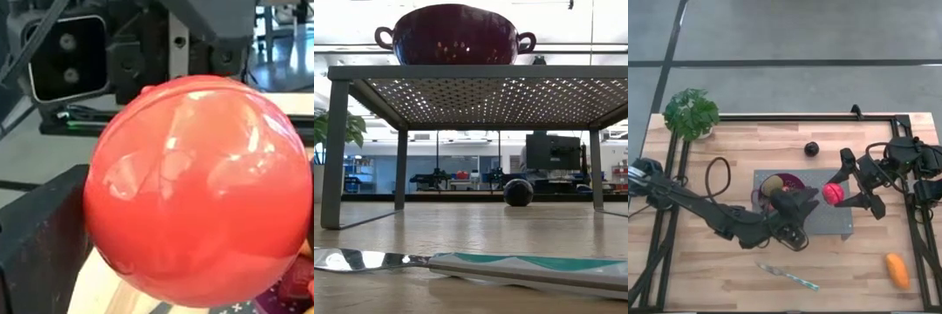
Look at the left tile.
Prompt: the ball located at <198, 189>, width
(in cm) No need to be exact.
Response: 5 centimetres

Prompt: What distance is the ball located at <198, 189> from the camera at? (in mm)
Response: 82 millimetres

